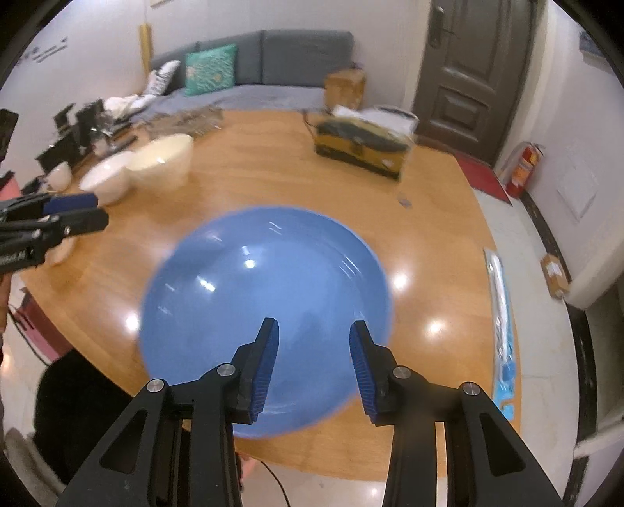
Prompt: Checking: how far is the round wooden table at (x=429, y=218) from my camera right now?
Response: ~314 mm

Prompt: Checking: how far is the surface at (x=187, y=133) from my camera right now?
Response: ~435 mm

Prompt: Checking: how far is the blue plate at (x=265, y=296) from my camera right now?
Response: ~209 mm

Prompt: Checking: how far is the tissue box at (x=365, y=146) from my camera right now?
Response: ~346 mm

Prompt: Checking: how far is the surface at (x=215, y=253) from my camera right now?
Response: ~227 mm

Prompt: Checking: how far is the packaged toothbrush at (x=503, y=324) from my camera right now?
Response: ~206 mm

